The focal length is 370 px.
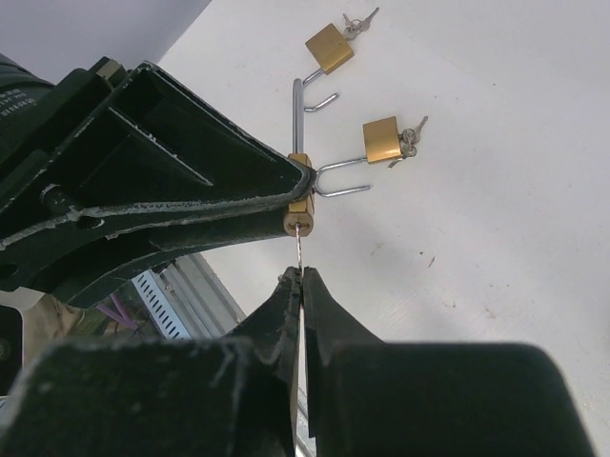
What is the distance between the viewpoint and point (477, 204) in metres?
0.45

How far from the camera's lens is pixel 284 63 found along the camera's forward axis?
0.59 metres

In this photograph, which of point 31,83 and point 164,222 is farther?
point 31,83

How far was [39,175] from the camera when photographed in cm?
13.0

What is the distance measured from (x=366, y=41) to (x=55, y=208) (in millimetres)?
530

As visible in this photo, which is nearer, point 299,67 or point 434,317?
point 434,317

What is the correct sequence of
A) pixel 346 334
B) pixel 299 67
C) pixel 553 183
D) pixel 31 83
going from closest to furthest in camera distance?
pixel 346 334 < pixel 31 83 < pixel 553 183 < pixel 299 67

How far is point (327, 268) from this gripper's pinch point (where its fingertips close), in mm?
352

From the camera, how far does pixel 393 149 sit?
0.48 metres

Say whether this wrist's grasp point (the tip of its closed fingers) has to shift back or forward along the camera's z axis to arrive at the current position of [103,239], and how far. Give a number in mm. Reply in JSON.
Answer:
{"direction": "forward", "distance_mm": 24}

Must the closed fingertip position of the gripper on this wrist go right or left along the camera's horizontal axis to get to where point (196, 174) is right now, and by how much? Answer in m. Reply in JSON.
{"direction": "left", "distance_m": 0.041}

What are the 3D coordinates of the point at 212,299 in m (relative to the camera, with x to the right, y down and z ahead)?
(-0.142, 0.103, 0.557)

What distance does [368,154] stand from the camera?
49.4cm

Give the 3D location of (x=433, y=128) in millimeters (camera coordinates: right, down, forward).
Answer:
(166, -135, 485)

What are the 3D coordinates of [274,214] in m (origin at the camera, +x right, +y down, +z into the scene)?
(-0.015, -0.007, 0.167)

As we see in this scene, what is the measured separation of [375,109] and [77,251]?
443mm

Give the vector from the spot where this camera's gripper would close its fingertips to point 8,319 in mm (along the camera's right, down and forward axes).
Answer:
(-139, 24, 24)

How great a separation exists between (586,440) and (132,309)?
0.67 metres

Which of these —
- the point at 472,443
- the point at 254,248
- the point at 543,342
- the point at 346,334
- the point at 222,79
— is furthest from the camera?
the point at 222,79

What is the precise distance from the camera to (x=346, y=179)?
51.4cm

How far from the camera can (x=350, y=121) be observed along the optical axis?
531mm

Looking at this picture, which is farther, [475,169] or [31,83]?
[475,169]

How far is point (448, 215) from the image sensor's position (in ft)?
1.50

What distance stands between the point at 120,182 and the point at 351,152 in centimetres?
40.8

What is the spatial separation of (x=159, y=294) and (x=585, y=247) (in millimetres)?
579

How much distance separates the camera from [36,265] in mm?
137

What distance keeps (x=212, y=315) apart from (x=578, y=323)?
459 mm
